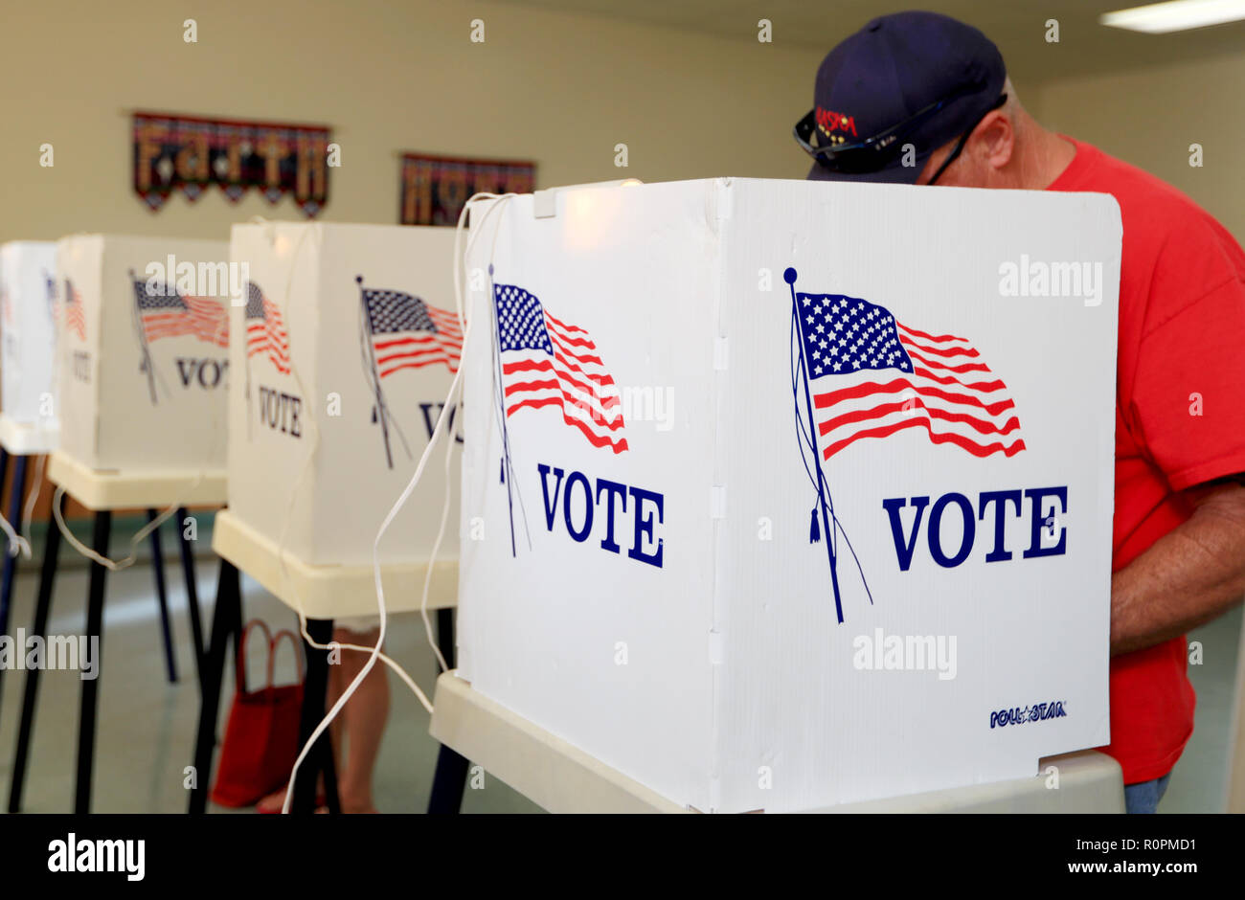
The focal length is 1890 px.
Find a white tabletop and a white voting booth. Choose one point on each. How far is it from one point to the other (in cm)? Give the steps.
White tabletop: pixel (618, 792), depth ~ 161.8 cm
White voting booth: pixel (793, 483), depth ~ 152.2 cm
Offset across the image ~ 30.2 cm
Depth offset = 161.8 - 152.2 = 9.6 cm
Total distance = sqrt(offset across the image**2 + depth offset**2) = sqrt(30.2**2 + 9.6**2) = 31.7 cm
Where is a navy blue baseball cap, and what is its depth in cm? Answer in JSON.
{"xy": [899, 96], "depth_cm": 189.7}
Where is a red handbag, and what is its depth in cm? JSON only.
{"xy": [260, 731], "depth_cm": 371.2}
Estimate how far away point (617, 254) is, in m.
1.614
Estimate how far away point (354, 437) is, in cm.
249.0
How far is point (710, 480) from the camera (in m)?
1.502
